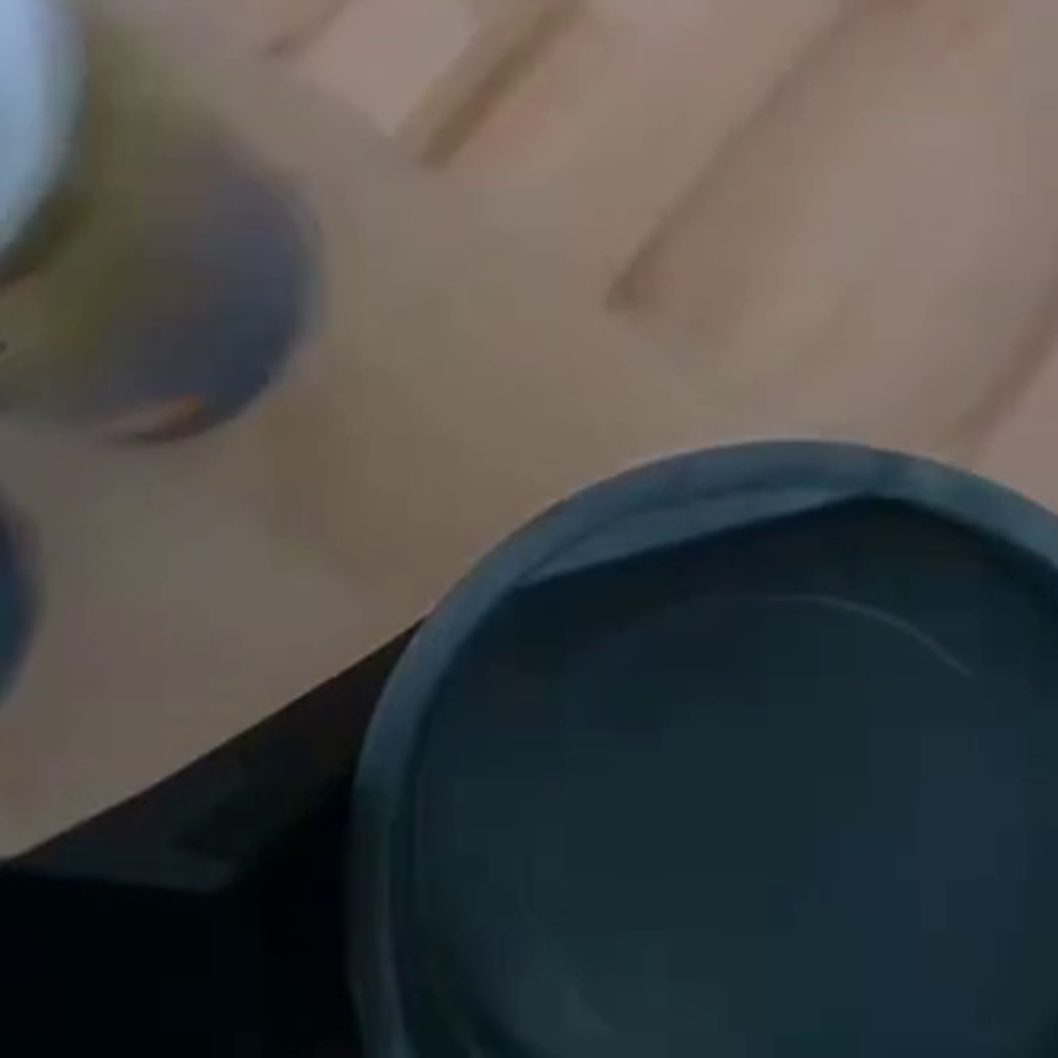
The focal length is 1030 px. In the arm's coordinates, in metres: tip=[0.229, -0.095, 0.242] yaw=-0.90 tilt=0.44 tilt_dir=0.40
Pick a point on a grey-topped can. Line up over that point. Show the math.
Grey-topped can: pixel (799, 757)
Where the gripper would land: (769, 673)
Gap right in the image ≈ -0.001 m
Gap up in the image ≈ -0.006 m
Image right, in the arm's axes = (cos(yaw), sin(yaw)) = (cos(-0.90), sin(-0.90)) = (0.622, -0.783)
Image up, in the arm's axes = (-sin(yaw), cos(yaw)) = (0.783, 0.622)
Move = gap right × image right + gap up × image up = -0.001 × (0.622, -0.783) + (-0.006) × (0.783, 0.622) = (-0.005, -0.003) m
Target = tip + move = (0.229, -0.095) + (-0.005, -0.003) = (0.224, -0.098) m
Distance to move = √((-0.005)² + (-0.003)²) = 0.006 m
Lined up before moving (within 0.02 m)? 0.006 < 0.02, so yes
